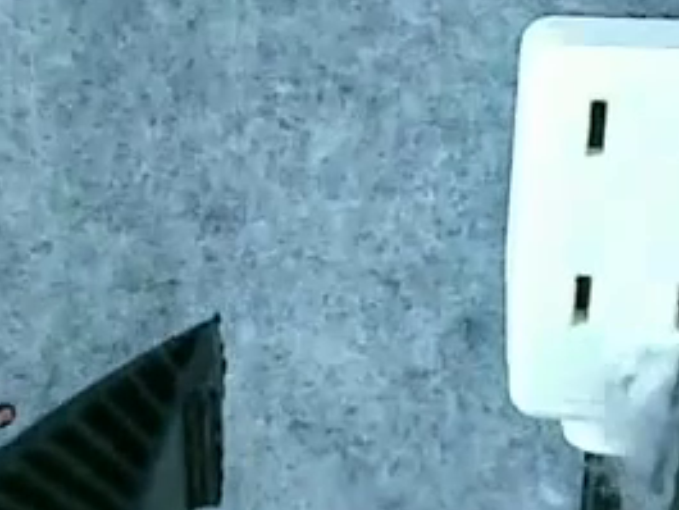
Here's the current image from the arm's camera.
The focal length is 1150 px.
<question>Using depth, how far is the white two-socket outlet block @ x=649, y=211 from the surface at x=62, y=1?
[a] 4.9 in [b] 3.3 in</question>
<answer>[b]</answer>
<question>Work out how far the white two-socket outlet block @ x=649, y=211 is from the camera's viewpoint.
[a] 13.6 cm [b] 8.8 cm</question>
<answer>[a]</answer>
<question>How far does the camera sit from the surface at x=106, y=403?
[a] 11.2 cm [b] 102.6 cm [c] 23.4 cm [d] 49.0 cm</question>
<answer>[a]</answer>
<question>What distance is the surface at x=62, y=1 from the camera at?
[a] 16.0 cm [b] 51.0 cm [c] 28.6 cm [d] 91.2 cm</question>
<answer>[a]</answer>
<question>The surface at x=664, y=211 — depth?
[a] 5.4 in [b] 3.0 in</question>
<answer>[a]</answer>
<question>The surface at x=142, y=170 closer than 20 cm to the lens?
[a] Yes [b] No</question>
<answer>[a]</answer>
